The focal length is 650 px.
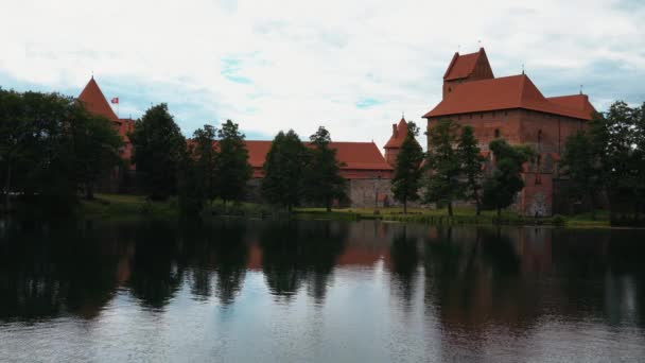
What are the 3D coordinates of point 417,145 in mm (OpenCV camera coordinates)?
(9009, -3372, 61875)

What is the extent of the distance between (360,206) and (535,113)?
20987 mm

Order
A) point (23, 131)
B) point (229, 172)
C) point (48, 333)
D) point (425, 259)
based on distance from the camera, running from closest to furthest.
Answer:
point (48, 333), point (425, 259), point (23, 131), point (229, 172)

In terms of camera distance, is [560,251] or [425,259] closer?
[425,259]

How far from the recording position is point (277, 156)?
2410 inches

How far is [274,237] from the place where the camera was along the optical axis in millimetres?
35062

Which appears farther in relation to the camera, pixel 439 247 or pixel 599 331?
pixel 439 247

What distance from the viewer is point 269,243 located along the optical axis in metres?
31.1

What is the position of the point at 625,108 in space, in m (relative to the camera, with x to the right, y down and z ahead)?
(25.57, -6.14, 55.06)

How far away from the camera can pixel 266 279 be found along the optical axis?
63.9 ft

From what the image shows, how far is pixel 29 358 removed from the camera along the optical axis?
10750 mm

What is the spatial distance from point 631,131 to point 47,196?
47580mm

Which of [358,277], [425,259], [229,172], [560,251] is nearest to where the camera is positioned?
[358,277]

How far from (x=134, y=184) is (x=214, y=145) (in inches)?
414

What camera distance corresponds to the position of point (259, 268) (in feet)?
72.0

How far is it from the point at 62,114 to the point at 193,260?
33.0m

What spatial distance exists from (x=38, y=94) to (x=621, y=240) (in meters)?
42.3

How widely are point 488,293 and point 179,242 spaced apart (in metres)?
16.5

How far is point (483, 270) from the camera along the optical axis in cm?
2267

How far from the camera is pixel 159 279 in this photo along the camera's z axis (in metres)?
18.9

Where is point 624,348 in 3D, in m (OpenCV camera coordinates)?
(5.66, 3.13, 12.23)

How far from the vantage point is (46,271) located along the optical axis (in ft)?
64.3
